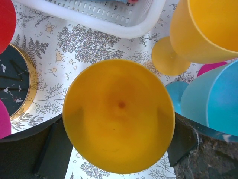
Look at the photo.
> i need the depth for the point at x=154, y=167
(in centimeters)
26.7
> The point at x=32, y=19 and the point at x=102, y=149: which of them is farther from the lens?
point at x=32, y=19
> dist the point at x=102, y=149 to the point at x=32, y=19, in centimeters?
29.5
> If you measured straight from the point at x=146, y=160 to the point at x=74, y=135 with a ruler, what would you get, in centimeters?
5.5
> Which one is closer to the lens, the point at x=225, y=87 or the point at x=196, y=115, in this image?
point at x=196, y=115
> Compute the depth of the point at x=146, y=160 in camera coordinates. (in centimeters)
10.4
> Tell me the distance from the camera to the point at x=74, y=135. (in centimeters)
10.6
